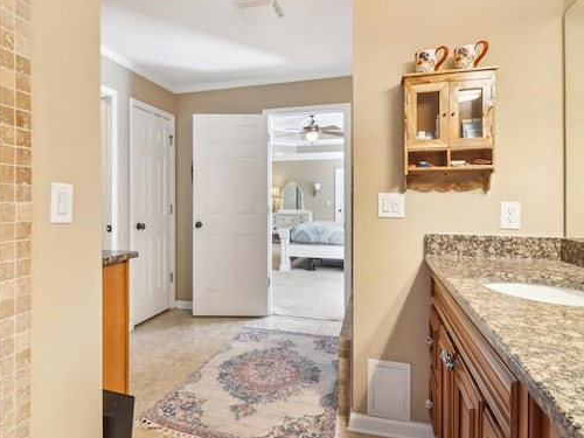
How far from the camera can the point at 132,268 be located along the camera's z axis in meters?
3.23

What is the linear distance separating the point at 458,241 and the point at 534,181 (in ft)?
1.41

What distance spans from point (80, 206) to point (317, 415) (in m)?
1.64

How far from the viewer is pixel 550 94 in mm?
1711

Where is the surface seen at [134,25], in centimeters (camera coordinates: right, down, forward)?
(-117, -144, 256)

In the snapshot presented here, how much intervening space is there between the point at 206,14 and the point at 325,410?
8.73 ft

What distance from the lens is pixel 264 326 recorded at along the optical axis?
3.35 metres

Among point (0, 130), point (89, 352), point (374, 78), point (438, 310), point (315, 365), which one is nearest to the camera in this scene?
point (0, 130)

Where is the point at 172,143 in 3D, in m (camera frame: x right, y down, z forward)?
(-1.33, -0.84, 3.84)

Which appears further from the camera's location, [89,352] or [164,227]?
[164,227]

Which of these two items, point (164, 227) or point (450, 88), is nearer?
point (450, 88)

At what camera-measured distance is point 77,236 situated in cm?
102

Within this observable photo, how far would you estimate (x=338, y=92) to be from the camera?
3562 mm

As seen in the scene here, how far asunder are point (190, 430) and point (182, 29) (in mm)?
2686

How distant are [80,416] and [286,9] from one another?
255 centimetres

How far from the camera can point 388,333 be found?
1.86 meters

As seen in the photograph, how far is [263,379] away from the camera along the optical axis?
7.66 ft

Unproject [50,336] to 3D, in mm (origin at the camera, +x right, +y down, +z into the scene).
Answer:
(-665, 324, 936)

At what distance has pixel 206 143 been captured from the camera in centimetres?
358

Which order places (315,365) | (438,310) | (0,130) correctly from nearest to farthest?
(0,130)
(438,310)
(315,365)

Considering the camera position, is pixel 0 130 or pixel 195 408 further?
pixel 195 408

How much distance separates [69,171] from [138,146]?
2.55 metres

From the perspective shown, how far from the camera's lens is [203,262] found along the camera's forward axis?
3597mm
